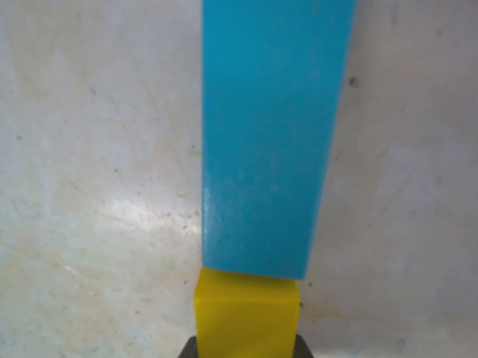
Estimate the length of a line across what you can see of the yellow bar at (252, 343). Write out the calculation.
Real span: about 2.8 cm
Edges: (197, 336), (293, 349)
Span in the image = sqrt((293 - 197)^2 + (349 - 336)^2) = 97 px
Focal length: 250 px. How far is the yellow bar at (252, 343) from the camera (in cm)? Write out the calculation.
Depth = focal length * real span / span in the image = 250 * 2.8 / 97 = 7.2 cm
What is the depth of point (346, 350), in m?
0.09
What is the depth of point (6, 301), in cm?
10.2
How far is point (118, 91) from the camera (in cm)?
6.8
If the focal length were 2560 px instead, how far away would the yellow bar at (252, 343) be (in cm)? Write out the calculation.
Depth = focal length * real span / span in the image = 2560 * 2.8 / 97 = 73.9 cm
